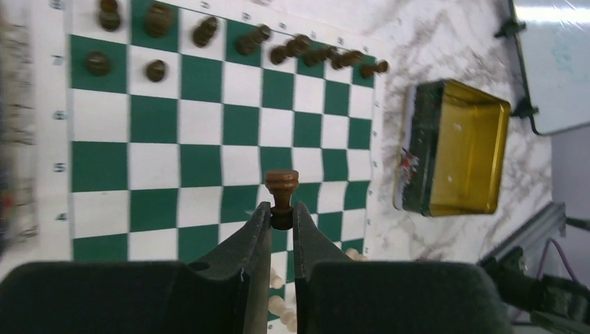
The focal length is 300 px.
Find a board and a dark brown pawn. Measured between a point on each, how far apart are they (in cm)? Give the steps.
Board: pixel (161, 149), depth ≈ 24.5 cm
Dark brown pawn: pixel (203, 33), depth ≈ 23.0 cm
Offset across the image ≈ 9.7 cm
Depth offset = 24.5 − 23.0 = 1.5 cm
Straight-line distance = √(offset across the image² + depth offset²) = √(9.7² + 1.5²) = 9.8 cm
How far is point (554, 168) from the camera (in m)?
0.697
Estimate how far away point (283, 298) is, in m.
0.324
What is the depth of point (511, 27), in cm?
48.3
